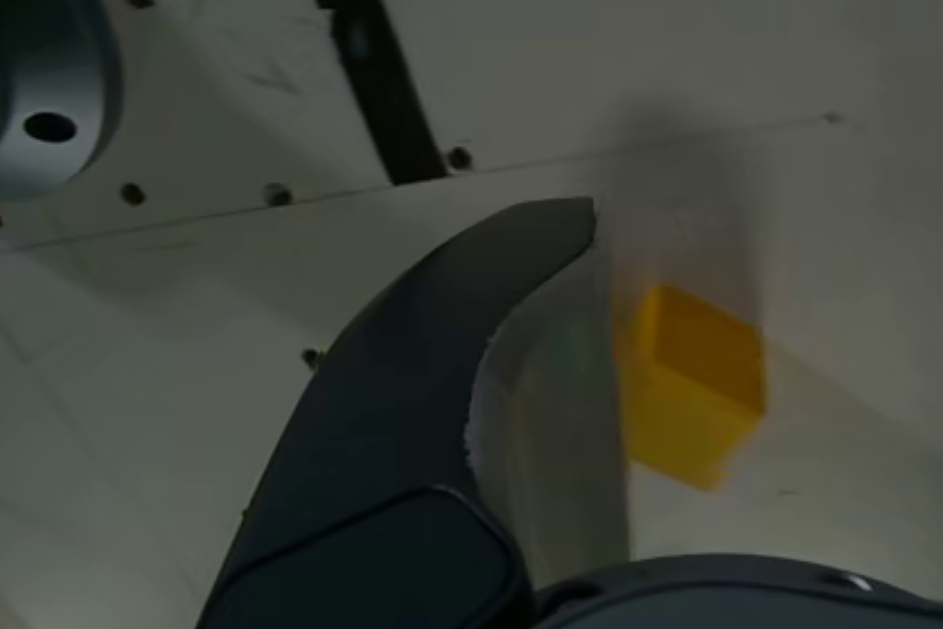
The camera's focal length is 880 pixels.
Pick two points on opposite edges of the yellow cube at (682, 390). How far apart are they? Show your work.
True size ~ 5.7 cm
Endpoints: (645, 465), (723, 309)
Size in pixels = sqrt((723 - 645)**2 + (465 - 309)**2) = 174 px
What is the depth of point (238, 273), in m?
0.307
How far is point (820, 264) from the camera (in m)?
0.278
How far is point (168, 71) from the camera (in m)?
0.267
